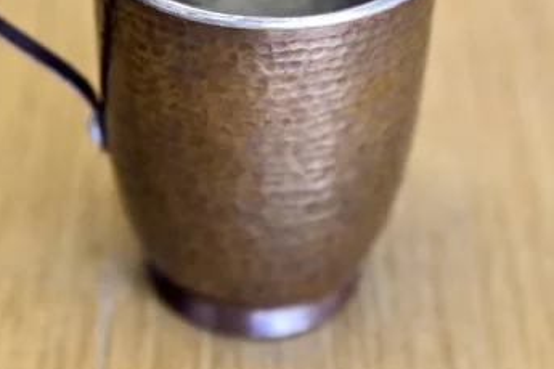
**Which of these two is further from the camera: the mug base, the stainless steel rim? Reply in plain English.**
The mug base is the farther one.

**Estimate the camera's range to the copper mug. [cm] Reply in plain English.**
Approximately 37.9 cm.

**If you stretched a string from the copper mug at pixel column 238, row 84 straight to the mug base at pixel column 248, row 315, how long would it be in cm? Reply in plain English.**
Straight line: 8.0 cm.

